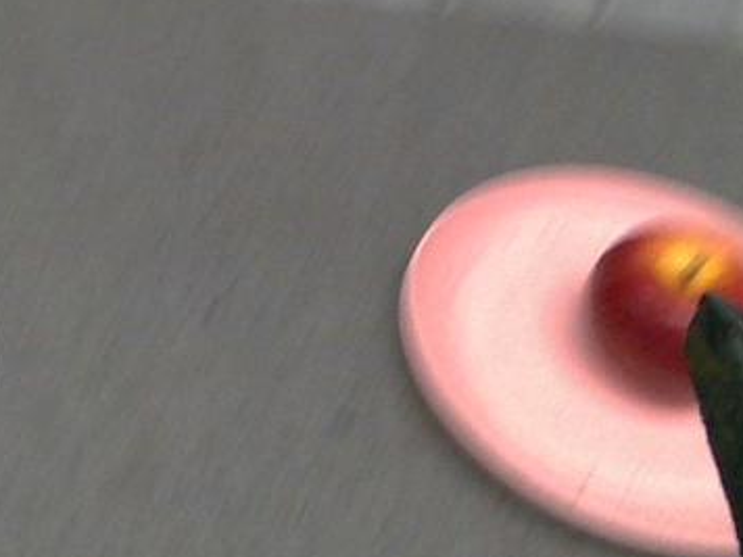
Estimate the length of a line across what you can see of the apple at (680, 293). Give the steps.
Real size ~ 7.6 cm
Edges: (605, 346), (740, 251)
Apparent size = sqrt((740 - 605)**2 + (346 - 251)**2) = 165 px
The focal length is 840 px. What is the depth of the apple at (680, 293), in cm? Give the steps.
Depth = focal length * real size / apparent size = 840 * 7.6 / 165 = 38.7 cm
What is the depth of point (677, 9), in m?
0.681
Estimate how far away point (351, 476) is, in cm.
37.6
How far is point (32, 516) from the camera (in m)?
0.361
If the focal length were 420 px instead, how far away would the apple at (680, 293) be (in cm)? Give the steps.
Depth = focal length * real size / apparent size = 420 * 7.6 / 165 = 19.3 cm
